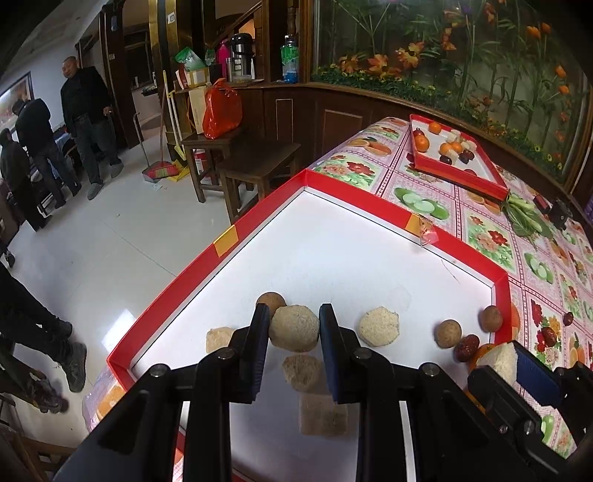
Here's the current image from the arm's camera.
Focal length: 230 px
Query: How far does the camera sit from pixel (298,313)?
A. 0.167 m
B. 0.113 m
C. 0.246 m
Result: B
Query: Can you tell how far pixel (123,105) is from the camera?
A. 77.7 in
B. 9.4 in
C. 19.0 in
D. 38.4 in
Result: A
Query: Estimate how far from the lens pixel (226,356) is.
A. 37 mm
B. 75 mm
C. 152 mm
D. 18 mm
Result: B
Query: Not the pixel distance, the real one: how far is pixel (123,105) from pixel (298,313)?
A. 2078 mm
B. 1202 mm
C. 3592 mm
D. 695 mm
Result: C
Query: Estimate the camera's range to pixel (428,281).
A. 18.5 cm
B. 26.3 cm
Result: A
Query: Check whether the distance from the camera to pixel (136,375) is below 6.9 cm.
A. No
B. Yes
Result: A
